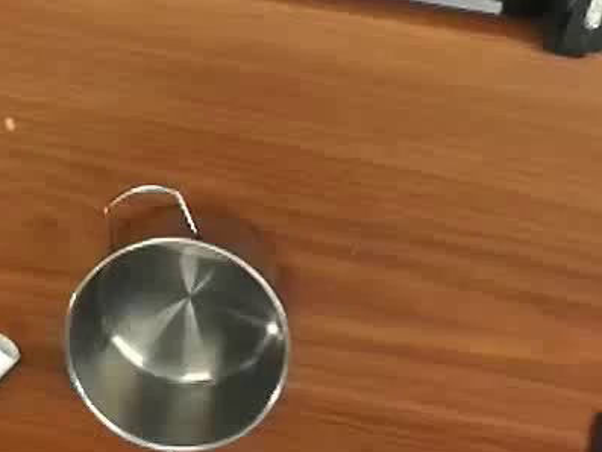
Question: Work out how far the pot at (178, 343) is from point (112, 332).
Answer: It comes to 3.1 centimetres.

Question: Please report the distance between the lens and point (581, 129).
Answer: Around 50.1 centimetres.

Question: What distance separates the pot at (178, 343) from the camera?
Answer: 51.5 centimetres or so.

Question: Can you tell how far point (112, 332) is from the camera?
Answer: 50.9 centimetres from the camera.

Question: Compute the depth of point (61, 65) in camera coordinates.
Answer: Depth: 49.1 centimetres.

